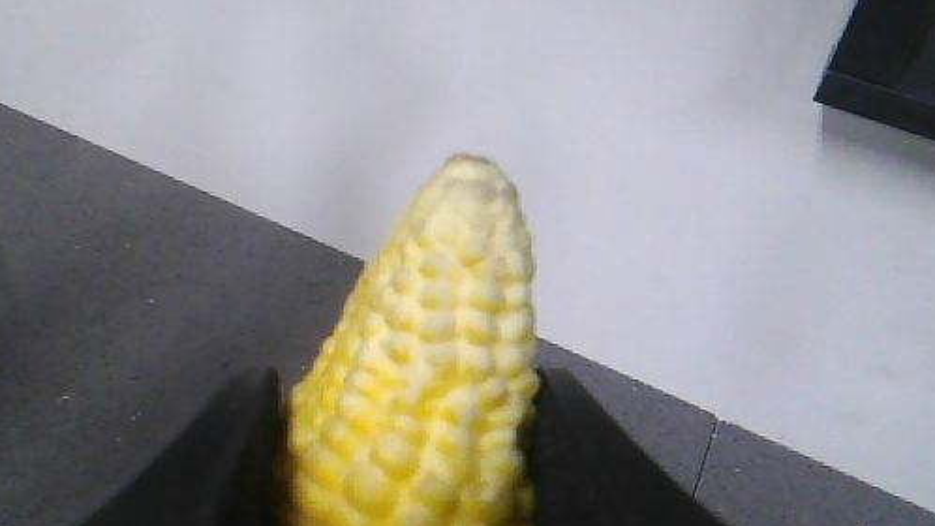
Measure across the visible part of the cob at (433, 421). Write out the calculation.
Physical size ≈ 2.9 cm
Edges: (289, 419), (528, 423)
Apparent size = √((528 - 289)² + (423 - 419)²) = 239 px
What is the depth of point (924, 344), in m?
0.650
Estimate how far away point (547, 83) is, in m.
0.701
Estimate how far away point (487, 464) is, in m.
0.104
